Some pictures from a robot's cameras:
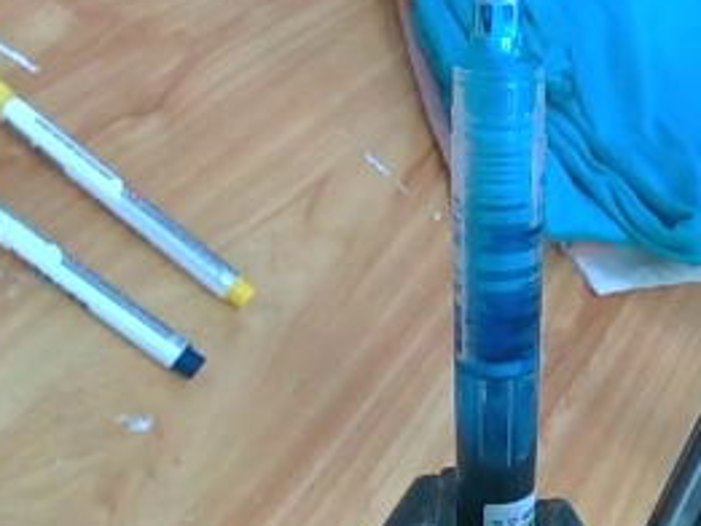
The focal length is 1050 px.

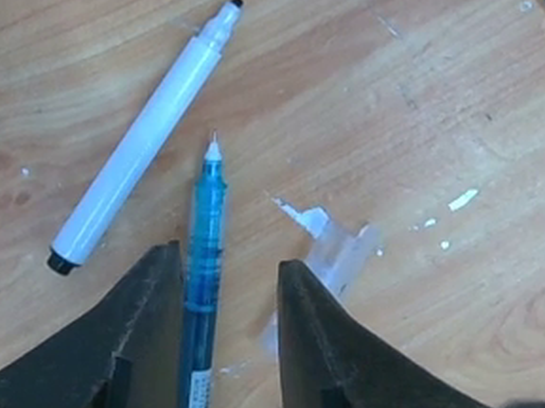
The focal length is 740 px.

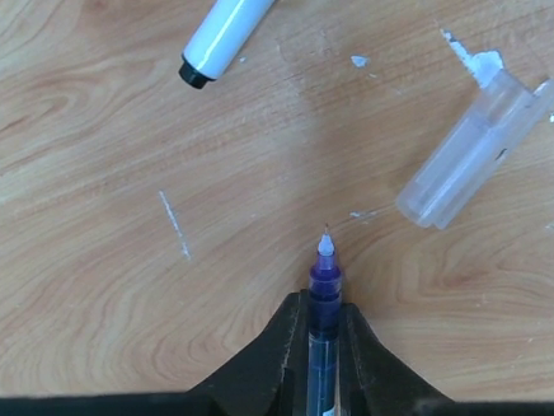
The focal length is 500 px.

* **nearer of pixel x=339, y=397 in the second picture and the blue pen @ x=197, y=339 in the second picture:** pixel x=339, y=397 in the second picture
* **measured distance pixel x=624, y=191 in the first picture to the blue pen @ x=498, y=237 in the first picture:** 35.4cm
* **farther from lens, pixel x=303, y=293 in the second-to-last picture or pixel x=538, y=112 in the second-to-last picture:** pixel x=538, y=112 in the second-to-last picture
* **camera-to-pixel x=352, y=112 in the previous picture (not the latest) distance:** 19.9cm
